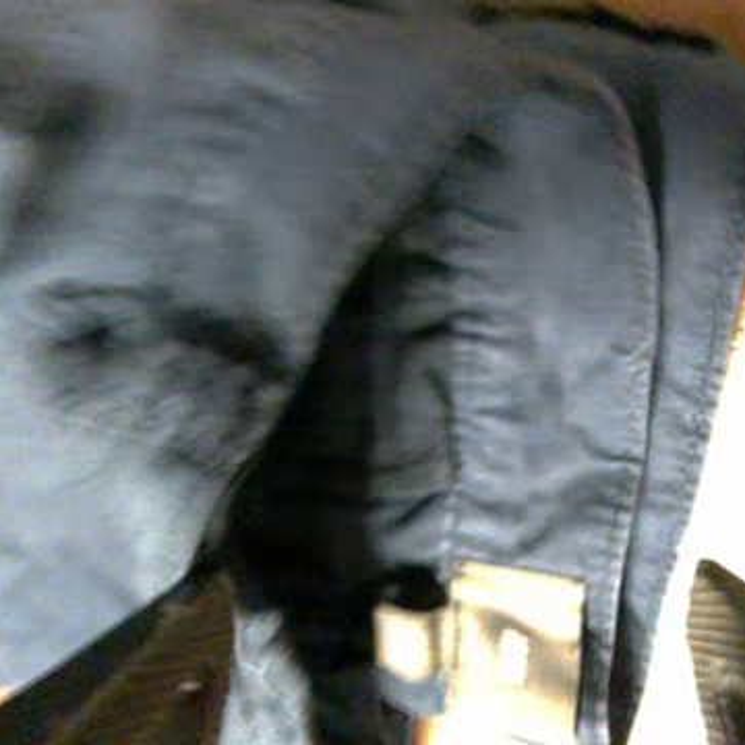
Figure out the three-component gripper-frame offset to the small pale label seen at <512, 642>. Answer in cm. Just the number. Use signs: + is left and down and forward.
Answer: (-1.4, 5.6, 4.8)
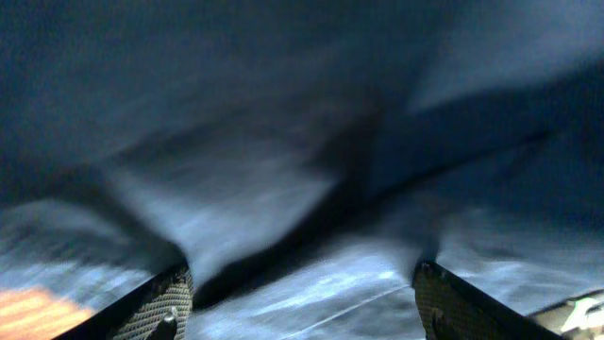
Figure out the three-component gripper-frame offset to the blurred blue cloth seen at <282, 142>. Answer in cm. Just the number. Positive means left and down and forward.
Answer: (0.4, -4.7, -0.3)
